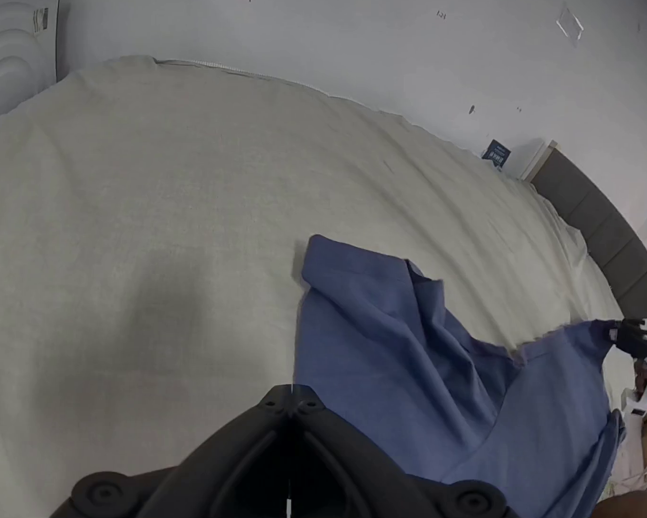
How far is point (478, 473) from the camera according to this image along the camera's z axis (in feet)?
0.455

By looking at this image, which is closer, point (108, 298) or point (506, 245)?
point (108, 298)

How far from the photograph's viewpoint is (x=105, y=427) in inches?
3.48

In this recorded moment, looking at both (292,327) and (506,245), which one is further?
(506,245)

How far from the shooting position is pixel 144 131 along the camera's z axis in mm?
259

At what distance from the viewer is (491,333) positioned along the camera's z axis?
0.811 feet

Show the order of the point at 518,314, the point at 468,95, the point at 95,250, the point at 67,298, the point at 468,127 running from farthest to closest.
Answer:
the point at 468,127 → the point at 468,95 → the point at 518,314 → the point at 95,250 → the point at 67,298

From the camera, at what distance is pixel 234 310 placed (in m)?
0.165

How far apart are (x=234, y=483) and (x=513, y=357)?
29.9 centimetres

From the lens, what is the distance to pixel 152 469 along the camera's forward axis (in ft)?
0.286

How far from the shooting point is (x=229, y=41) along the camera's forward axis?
0.645 meters

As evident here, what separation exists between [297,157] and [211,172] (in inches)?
4.62

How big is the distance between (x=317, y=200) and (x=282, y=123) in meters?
0.204

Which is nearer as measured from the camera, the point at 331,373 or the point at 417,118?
the point at 331,373

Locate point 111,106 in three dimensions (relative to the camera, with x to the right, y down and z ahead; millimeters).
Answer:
(-313, -243, 281)

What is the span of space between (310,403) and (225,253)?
0.137 m

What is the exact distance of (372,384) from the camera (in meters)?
0.163

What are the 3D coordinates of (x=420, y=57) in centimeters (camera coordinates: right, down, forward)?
(37.4, -74.3, 78.0)

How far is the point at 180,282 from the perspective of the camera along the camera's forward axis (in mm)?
162

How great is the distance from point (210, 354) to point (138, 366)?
0.144ft

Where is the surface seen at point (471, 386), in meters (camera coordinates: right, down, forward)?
(0.121, 0.098, 0.179)

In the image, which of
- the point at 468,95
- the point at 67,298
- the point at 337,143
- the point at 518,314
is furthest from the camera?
the point at 468,95

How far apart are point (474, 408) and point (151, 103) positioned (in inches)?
21.62
